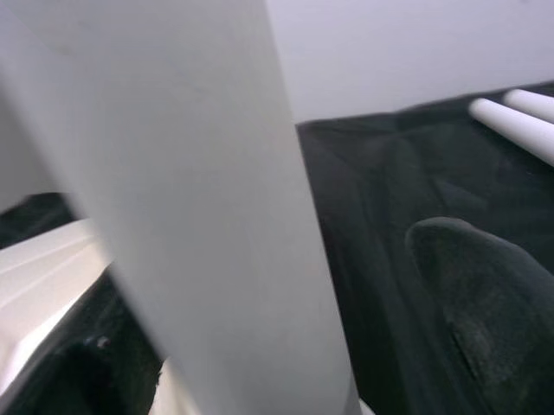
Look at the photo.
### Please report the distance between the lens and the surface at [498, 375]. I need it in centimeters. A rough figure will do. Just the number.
7

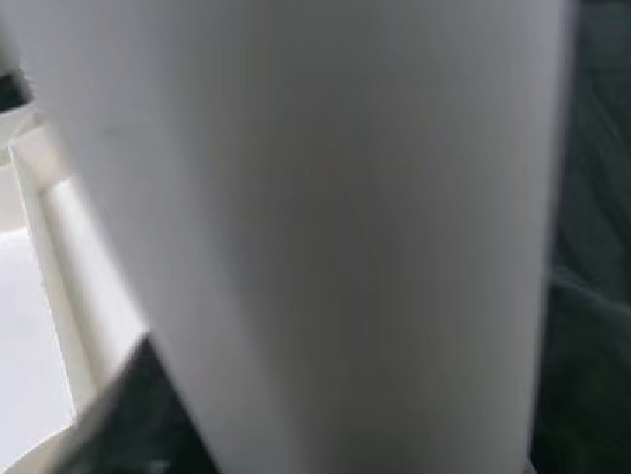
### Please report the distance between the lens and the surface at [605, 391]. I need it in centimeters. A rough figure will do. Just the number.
6

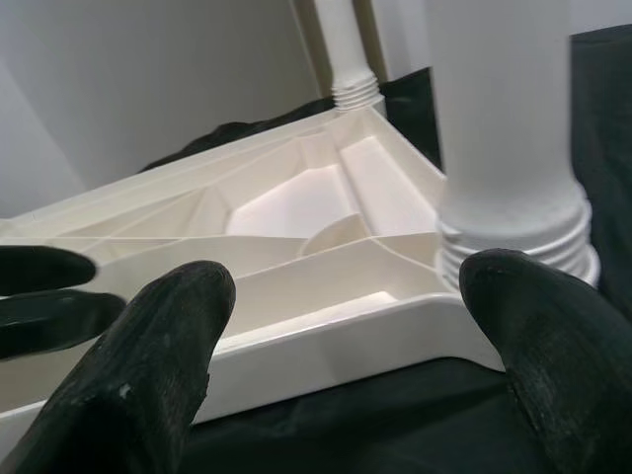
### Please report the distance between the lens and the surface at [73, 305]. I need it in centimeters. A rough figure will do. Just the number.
16

